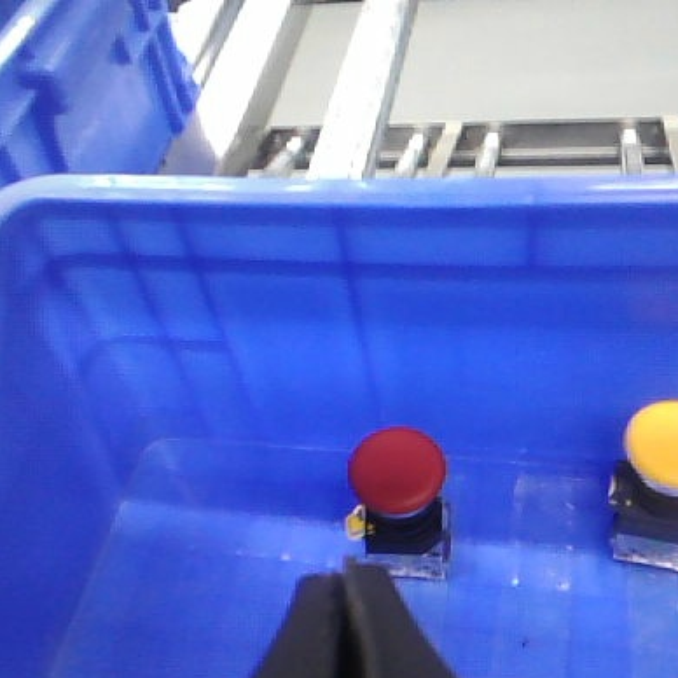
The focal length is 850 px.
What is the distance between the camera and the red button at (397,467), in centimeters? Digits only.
32.2
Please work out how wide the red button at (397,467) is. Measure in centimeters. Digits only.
3.6
